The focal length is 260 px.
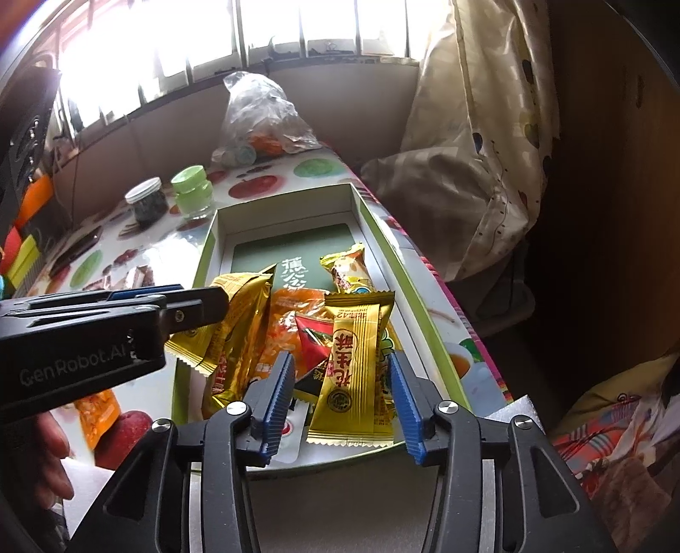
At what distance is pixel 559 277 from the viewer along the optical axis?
531 mm

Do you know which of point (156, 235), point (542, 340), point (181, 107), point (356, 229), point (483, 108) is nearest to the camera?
point (356, 229)

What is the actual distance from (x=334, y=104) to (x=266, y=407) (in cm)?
66.9

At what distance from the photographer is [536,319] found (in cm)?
64.6

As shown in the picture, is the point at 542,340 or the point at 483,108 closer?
the point at 483,108

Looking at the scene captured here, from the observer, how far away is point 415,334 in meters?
0.160

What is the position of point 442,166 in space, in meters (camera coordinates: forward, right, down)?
(0.485, 0.222, -0.263)

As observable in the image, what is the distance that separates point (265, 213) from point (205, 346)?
17.5 cm

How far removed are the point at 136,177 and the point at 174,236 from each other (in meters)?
0.431

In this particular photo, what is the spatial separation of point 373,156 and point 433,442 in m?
0.699

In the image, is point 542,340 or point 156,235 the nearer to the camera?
point 156,235

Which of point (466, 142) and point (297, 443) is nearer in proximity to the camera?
point (297, 443)

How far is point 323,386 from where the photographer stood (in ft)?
0.388

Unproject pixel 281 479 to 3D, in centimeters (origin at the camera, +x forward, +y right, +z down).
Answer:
(11.0, -3.0, 10.0)

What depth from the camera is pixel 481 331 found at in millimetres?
586

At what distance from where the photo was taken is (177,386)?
120mm

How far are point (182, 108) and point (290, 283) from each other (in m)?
0.591

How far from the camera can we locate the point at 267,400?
8.3 centimetres

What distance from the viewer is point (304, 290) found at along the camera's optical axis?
197 mm

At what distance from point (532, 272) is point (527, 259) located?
44 millimetres

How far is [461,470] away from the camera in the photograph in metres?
0.049

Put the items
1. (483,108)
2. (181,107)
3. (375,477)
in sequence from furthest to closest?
(181,107), (483,108), (375,477)

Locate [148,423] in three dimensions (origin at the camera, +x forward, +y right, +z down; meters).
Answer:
(0.132, -0.136, 0.095)
